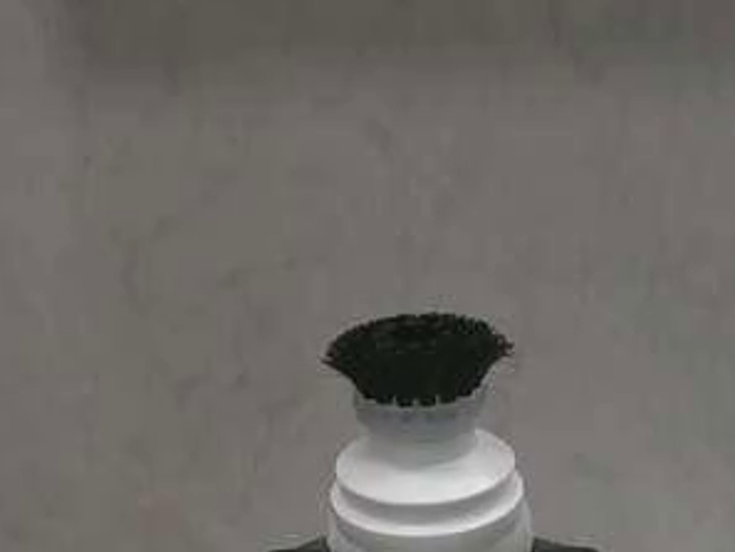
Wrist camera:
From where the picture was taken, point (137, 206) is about 45.5 centimeters away.
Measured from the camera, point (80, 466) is 47.8 centimeters away.
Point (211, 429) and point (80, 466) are 7.1 centimeters apart.
